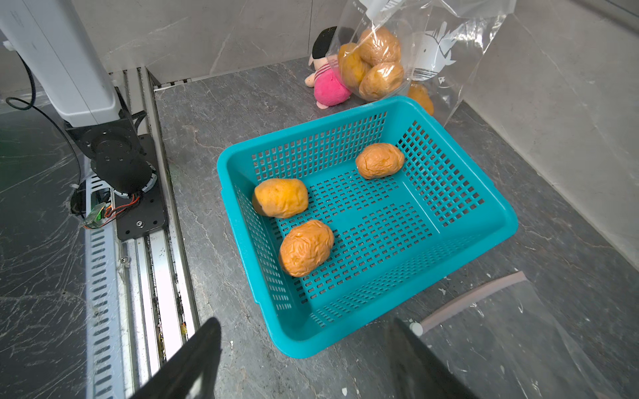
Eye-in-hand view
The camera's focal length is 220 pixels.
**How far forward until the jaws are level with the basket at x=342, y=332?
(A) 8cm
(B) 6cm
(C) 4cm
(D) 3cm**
A

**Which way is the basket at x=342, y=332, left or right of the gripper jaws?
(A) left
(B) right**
B

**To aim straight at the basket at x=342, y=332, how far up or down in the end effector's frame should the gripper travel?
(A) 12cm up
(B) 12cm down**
B

